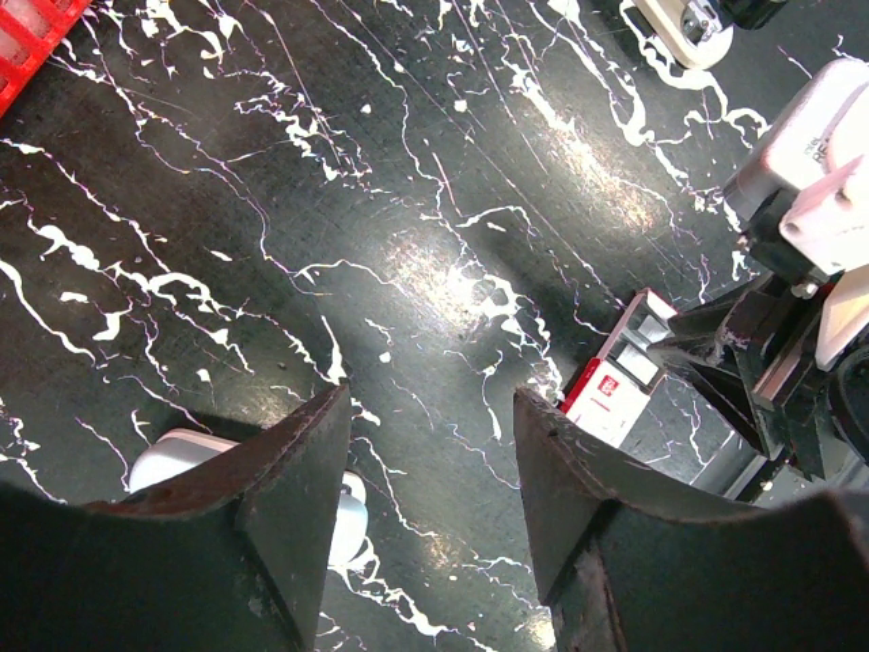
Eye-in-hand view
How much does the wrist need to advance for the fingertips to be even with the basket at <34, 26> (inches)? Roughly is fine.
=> Roughly 6 inches ahead of the tips.
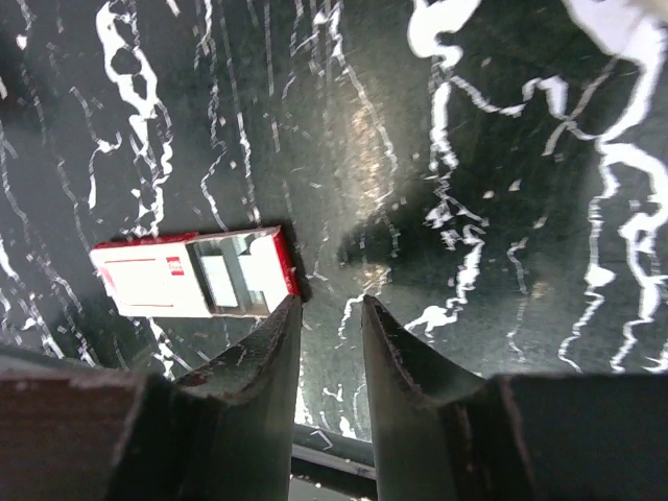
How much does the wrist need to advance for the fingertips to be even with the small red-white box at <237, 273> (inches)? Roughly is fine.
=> Roughly 1 inch ahead of the tips.
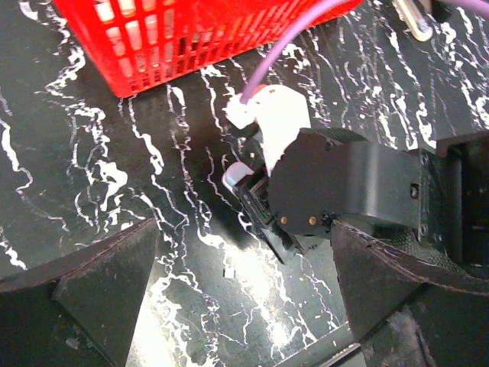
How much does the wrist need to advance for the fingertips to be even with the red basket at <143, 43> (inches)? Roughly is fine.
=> Roughly 7 inches ahead of the tips.
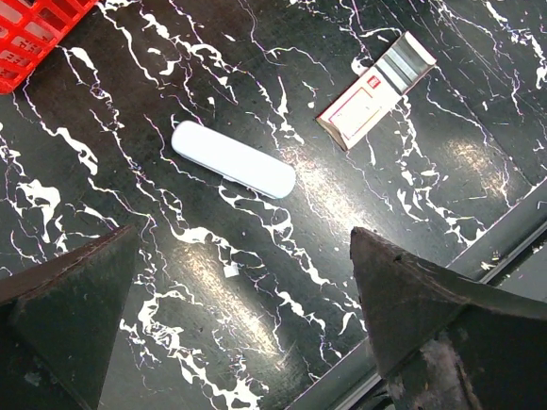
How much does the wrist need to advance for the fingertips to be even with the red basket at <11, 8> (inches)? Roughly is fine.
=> Roughly 7 inches ahead of the tips.
